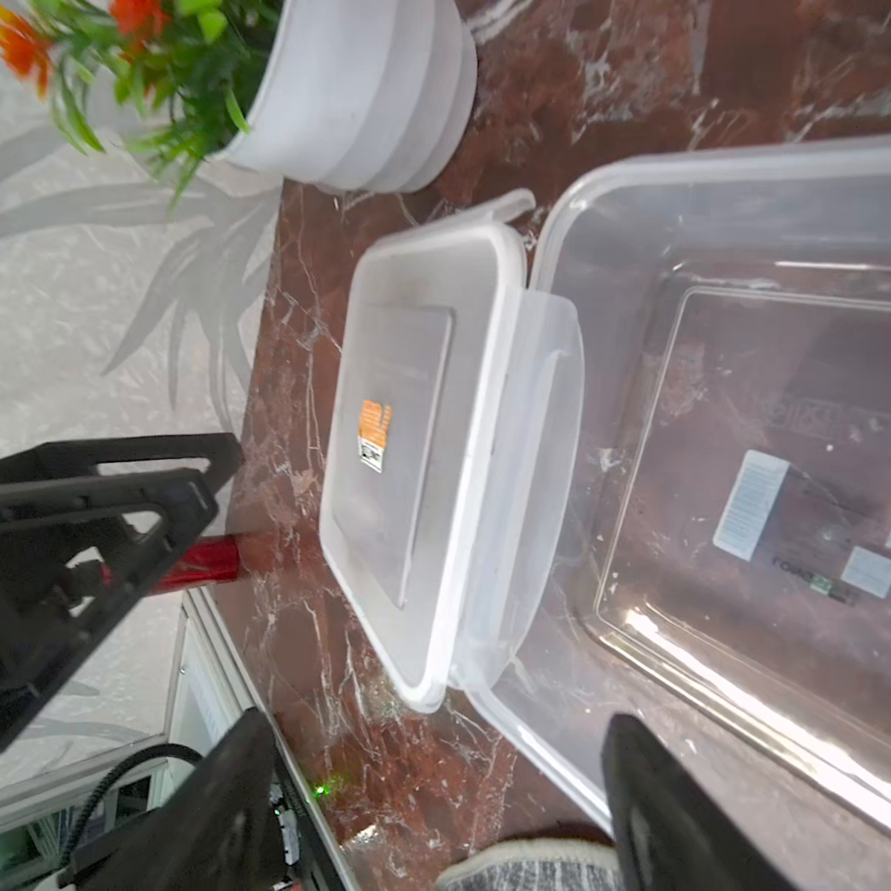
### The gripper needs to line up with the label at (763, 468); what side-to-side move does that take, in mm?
115 mm right

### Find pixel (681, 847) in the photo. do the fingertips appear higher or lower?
higher

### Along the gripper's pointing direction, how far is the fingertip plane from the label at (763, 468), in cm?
9.2 cm

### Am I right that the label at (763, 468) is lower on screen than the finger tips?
no

